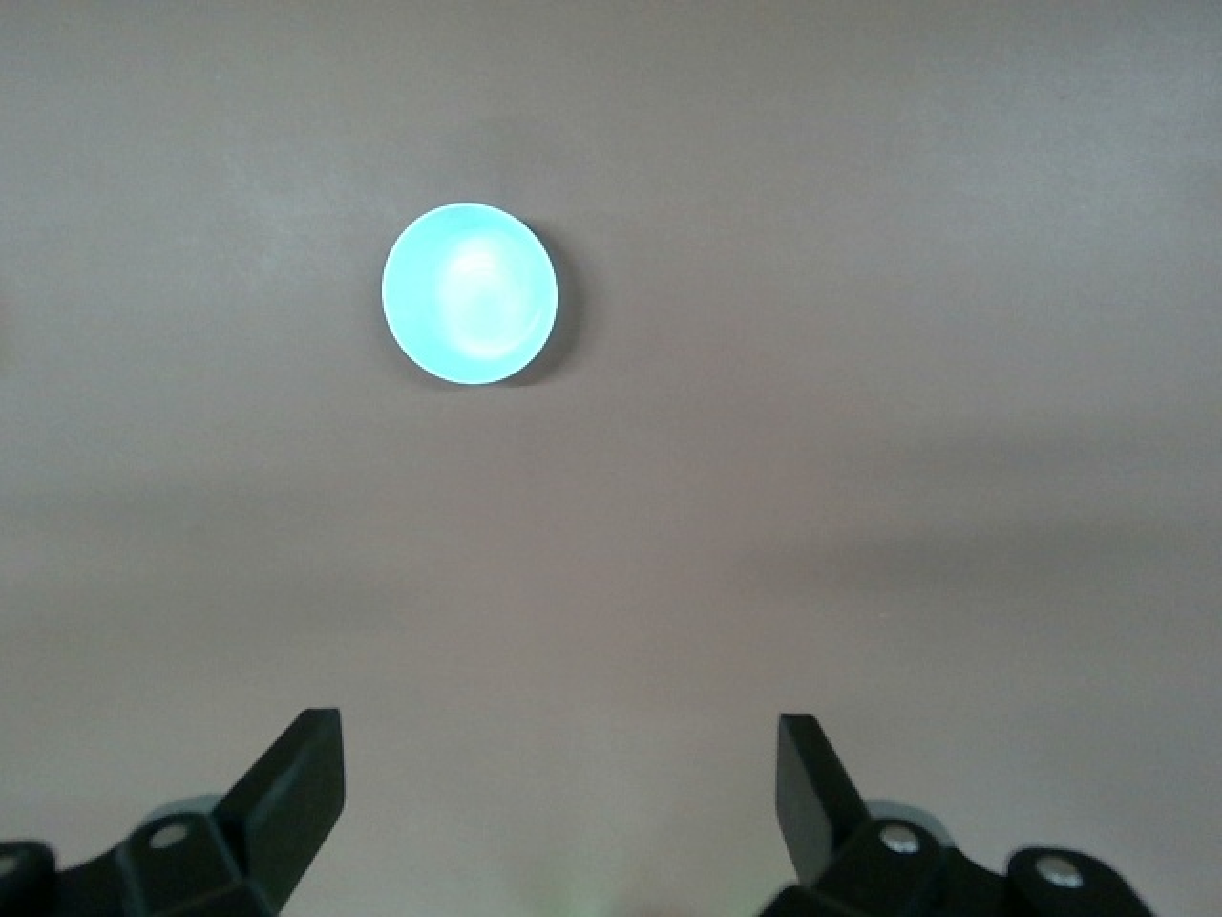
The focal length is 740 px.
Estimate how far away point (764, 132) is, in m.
0.51
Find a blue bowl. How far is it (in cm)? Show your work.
Position in the image: (468, 277)
Edge pixels: (469, 203), (469, 383)
Apparent size = 383 − 203 = 180 px
Physical size ≈ 12.0 cm
Depth = focal length × physical size / apparent size = 740 × 12.0 / 180 = 49.3 cm
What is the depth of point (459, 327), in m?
0.54
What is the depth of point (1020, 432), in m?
0.54
